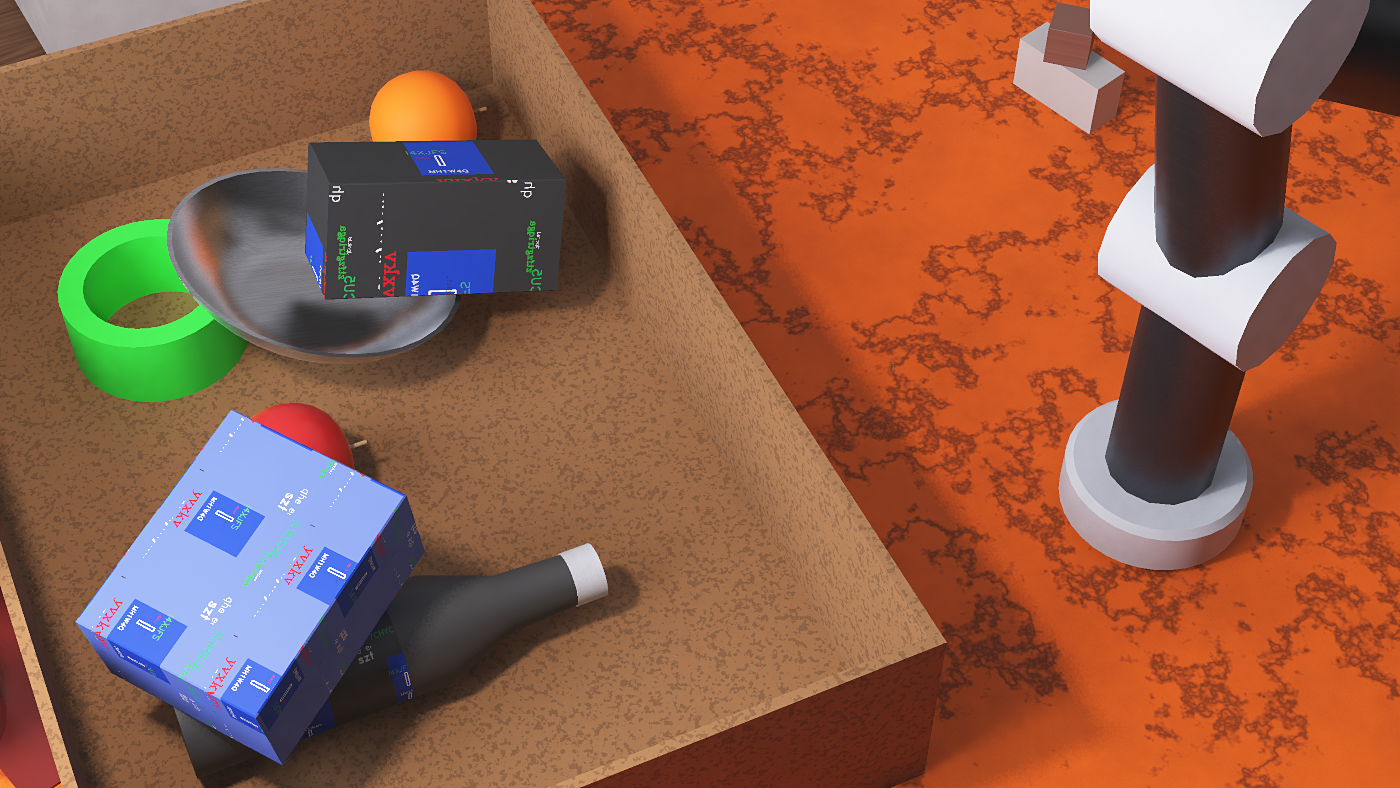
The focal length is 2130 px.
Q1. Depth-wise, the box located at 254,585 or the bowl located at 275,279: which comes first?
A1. box

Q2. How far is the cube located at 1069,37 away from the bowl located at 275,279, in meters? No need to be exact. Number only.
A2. 0.5

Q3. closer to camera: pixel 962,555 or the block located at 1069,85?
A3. pixel 962,555

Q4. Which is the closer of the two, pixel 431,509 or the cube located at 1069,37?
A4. pixel 431,509

